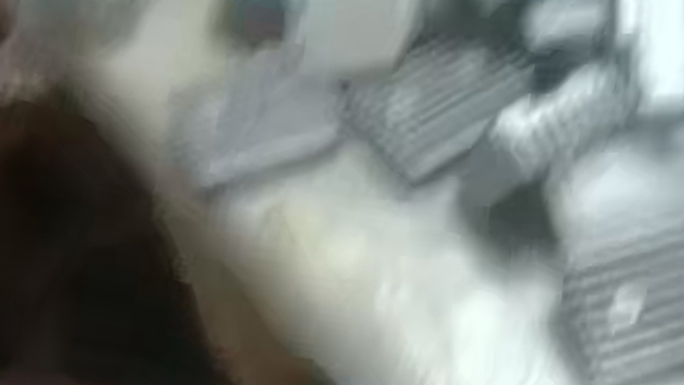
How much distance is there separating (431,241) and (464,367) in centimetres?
3.8

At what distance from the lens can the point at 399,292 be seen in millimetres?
275

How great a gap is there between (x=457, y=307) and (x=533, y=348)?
0.072ft

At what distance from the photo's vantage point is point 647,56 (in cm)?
25.4

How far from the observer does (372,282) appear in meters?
0.276

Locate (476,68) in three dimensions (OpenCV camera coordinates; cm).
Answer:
(3.8, -3.5, 30.0)

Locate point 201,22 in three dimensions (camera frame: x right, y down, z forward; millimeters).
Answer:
(-45, -54, 336)

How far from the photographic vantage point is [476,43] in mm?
305

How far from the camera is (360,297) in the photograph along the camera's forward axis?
0.273 meters

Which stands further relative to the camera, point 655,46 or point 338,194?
point 338,194

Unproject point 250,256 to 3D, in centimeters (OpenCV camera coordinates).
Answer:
(-2.5, 1.8, 28.9)

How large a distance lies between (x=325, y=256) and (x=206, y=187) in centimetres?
3.9

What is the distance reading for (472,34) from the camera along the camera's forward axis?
30.7 cm

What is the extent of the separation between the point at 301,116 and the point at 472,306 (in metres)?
0.073

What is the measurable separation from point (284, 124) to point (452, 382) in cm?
8.8

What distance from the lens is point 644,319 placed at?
0.247 meters

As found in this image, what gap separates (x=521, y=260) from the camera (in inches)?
11.00

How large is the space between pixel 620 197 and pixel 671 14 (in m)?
0.046

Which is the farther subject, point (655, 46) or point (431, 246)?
point (431, 246)

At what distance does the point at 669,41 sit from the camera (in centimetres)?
25.5

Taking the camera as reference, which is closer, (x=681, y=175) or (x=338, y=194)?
(x=681, y=175)
